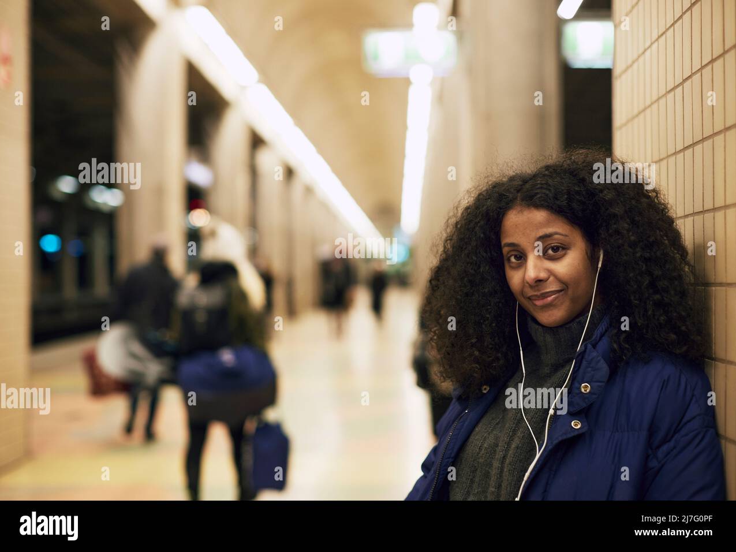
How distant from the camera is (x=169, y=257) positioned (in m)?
9.30

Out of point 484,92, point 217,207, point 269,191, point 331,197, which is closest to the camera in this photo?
point 484,92

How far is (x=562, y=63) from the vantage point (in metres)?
14.1

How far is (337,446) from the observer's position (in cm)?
647

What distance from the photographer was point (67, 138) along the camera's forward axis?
20458 millimetres

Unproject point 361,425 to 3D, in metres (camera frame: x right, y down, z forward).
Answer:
(-0.07, 1.59, 7.37)

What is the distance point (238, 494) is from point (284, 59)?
1575cm

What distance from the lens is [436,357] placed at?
79.8 inches

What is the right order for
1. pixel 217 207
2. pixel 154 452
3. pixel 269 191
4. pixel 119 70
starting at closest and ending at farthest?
pixel 154 452 → pixel 119 70 → pixel 217 207 → pixel 269 191

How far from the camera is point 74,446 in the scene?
6.50 metres

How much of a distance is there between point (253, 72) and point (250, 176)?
5959mm

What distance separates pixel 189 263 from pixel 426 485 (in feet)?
40.9

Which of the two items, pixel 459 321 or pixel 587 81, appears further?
pixel 587 81

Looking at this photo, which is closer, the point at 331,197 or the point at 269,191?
the point at 269,191

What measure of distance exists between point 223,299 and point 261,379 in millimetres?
570

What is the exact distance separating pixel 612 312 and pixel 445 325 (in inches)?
20.5

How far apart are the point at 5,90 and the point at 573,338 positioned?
564cm

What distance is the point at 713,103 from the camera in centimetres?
162

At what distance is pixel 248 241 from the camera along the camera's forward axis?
1698 centimetres

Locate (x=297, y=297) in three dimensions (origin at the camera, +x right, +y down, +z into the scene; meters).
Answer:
(-2.69, 0.83, 26.43)

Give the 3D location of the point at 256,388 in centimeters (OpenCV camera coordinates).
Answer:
(-67, 67, 416)

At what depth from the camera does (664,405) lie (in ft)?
4.79
